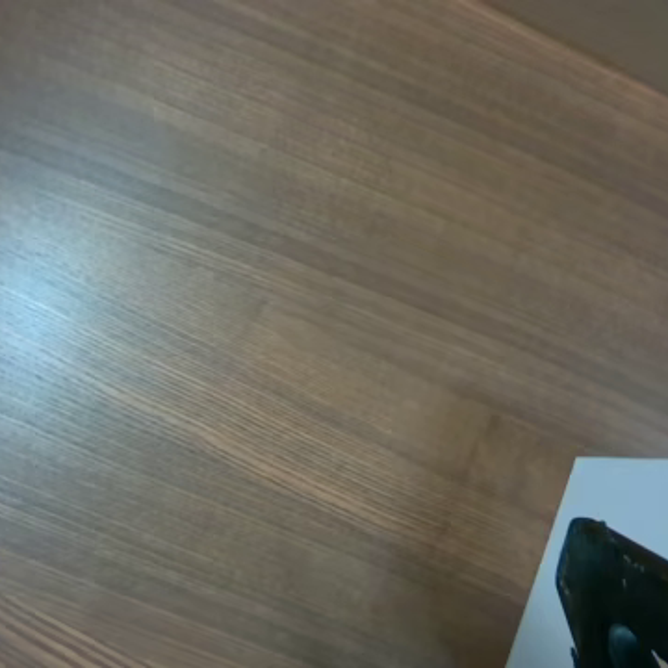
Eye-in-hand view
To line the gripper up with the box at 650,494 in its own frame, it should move 19.8 centimeters right and 14.1 centimeters down.
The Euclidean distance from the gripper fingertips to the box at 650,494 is 30.0 centimeters.
